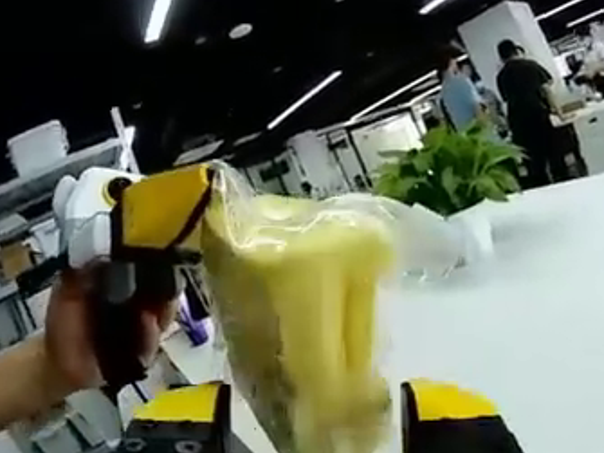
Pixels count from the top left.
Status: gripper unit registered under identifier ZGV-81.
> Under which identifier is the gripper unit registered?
The gripper unit is registered under identifier ZGV-81.
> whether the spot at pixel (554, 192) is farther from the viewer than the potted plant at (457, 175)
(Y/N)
Y
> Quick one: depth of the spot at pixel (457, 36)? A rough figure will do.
The depth is 5098 millimeters.
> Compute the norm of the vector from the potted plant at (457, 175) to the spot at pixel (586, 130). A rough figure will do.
It comes to 2707 millimeters.
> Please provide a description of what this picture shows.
A hand holds a gripper device beside a yellow item in clear plastic, in an office with a white table, a leafy green plant and people standing in the background.
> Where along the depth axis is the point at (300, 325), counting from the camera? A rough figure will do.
The point at (300, 325) sits about 97 millimeters away.
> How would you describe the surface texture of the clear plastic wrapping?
Shiny and wrinkled
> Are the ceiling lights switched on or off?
The ceiling lights are switched on.
